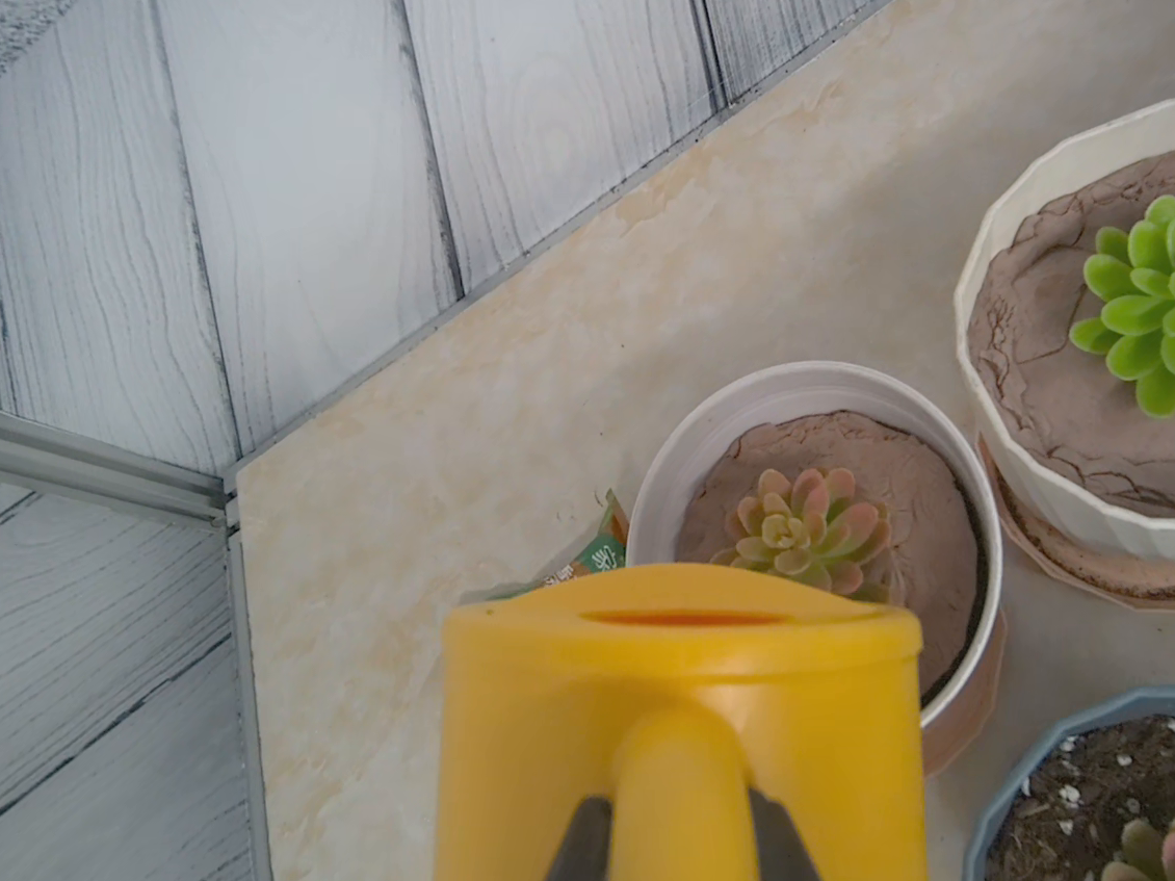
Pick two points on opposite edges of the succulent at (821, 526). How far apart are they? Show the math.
True span ≈ 5.5 cm
Opposite edges: (738, 505), (889, 544)
Span in the image = √((889 − 738)² + (544 − 505)²) = 156 px
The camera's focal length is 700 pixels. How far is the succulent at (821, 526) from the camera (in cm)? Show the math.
Depth = focal length × true span ÷ span in the image = 700 × 5.5 ÷ 156 = 24.7 cm
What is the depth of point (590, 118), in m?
0.444
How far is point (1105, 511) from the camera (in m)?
0.197
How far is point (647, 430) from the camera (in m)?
0.413
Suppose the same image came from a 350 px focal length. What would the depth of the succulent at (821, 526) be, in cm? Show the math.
Depth = focal length × true span ÷ span in the image = 350 × 5.5 ÷ 156 = 12.3 cm
